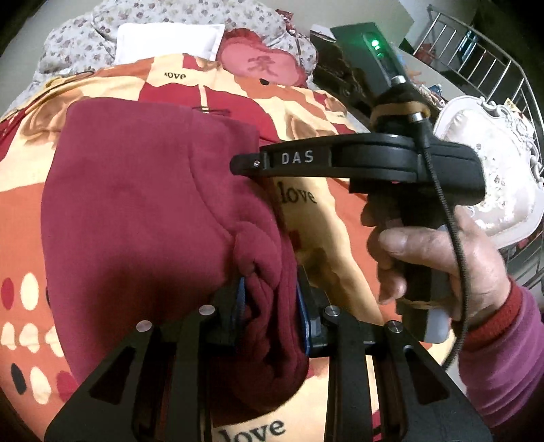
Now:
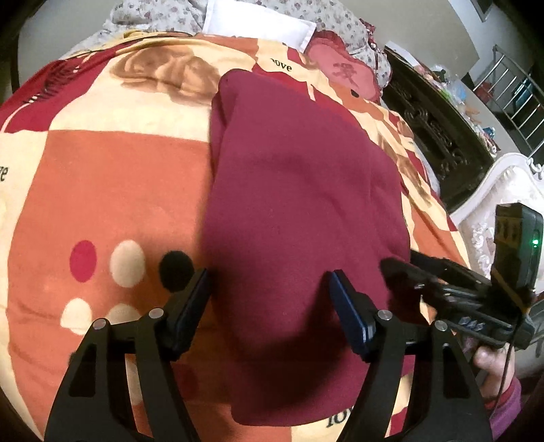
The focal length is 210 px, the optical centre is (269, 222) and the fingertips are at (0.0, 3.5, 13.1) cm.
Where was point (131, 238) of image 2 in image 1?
[31, 271]
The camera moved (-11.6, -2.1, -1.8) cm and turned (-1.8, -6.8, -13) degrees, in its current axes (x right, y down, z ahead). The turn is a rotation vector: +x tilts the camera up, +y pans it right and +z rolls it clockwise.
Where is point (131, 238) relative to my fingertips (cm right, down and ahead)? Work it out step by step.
Same point in image 1: (31, 271)
Lens distortion: too large to triangulate
Depth ≈ 13.8 cm
Right of the camera ≈ -10.7 cm
Down from the camera ≈ 1.2 cm
Offset = (right, down, depth) - fingertips = (-10.7, 1.2, 13.8) - (0.0, 3.5, 13.1) = (-10.7, -2.3, 0.7) cm
Is that point where the fingertips would close? no
